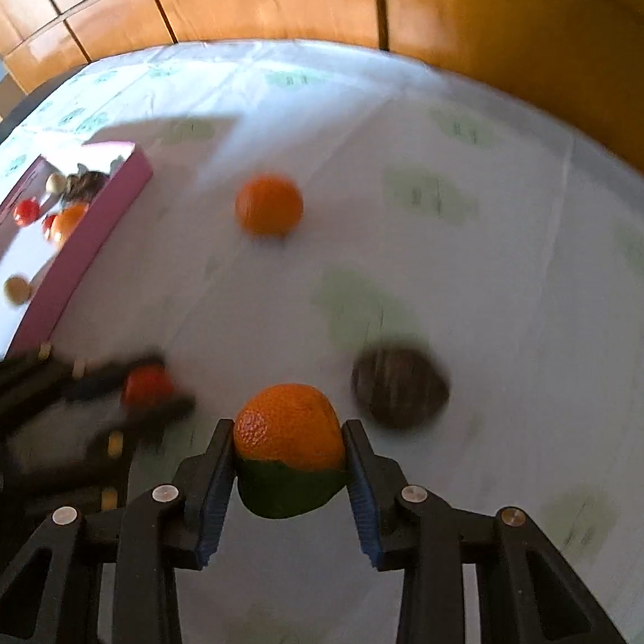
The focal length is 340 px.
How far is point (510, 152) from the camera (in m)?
0.199
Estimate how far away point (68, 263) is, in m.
0.199
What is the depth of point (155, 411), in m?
0.150
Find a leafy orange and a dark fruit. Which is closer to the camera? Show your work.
Leafy orange: at (287, 427), depth ≈ 9.7 cm
Dark fruit: at (398, 388), depth ≈ 14.0 cm
Comparison: 9.7 < 14.0
Closer: leafy orange
